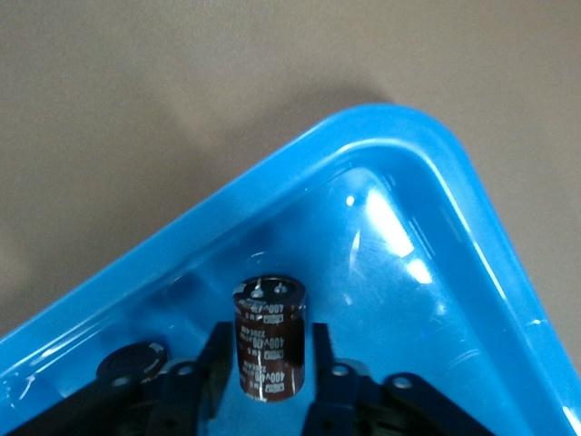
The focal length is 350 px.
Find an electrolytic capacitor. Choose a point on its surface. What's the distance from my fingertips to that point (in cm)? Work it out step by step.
Where the fingertips would meet: at (271, 354), depth ~ 16.4 cm
Electrolytic capacitor: at (270, 337), depth ~ 13.6 cm
Ahead = object depth - fingertip depth = 13.6 - 16.4 = -2.8 cm
Right of the fingertips ~ 0.1 cm
Down from the fingertips ~ -1.7 cm
Straight-line distance = sqrt(ahead**2 + right**2 + down**2) = sqrt((-2.8)**2 + 0.1**2 + (-1.7)**2) = 3.3 cm
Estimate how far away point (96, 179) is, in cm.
14.7
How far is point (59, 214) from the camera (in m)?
0.151
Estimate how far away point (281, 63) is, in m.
0.136
